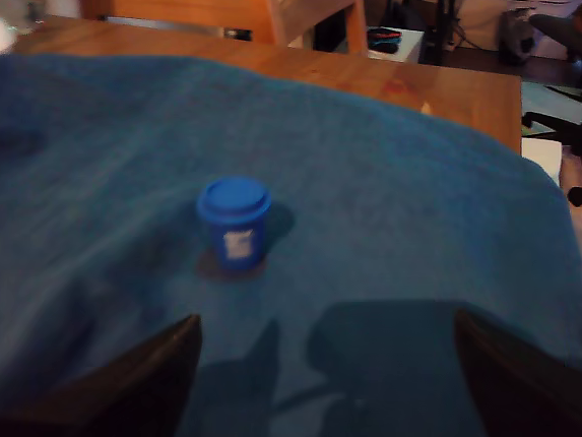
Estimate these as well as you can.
- Is point (27,173) more than 100mm from where the picture was taken? Write 1 for yes and 0 for no.
= 1
- Is point (537,12) less than 1400mm out from the lens? Write 1 for yes and 0 for no.
= 0
- camera to point (134,30) distance pls
Use millimeters.
= 608
